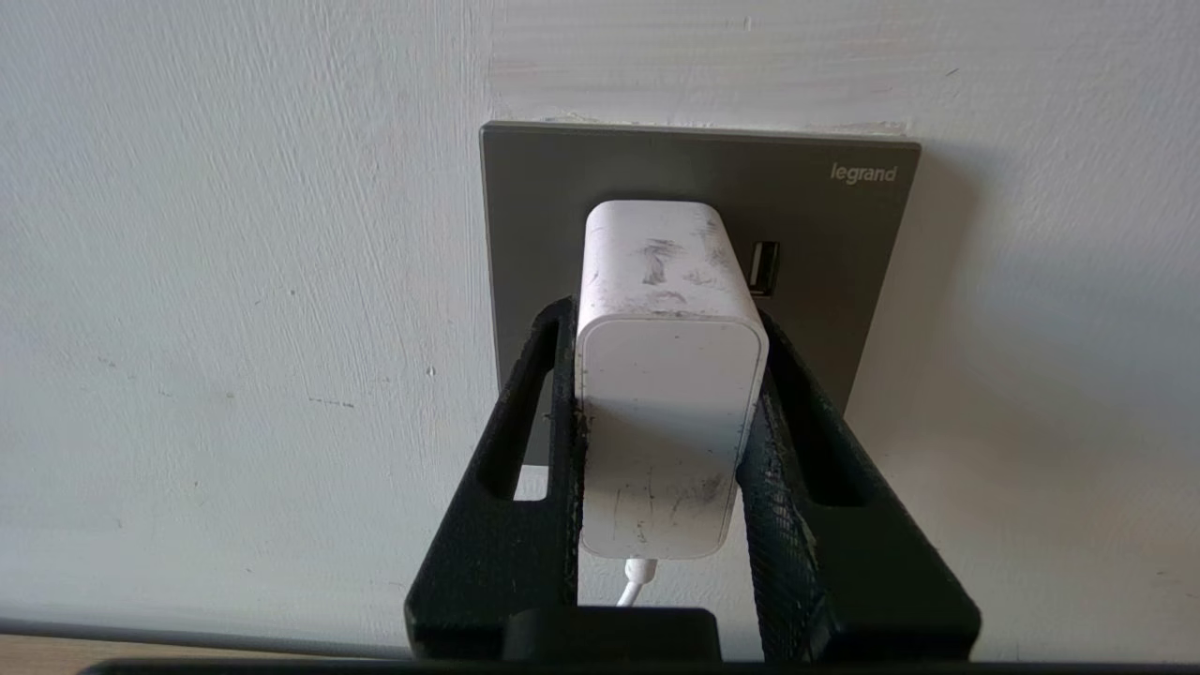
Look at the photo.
Measured from the camera, the farther of the dark grey square wall socket and the white adapter is the dark grey square wall socket.
The actual distance between the white adapter at pixel (672, 336) and the dark grey square wall socket at pixel (806, 193) is close to 6 centimetres.
The white adapter is roughly 3 centimetres across.
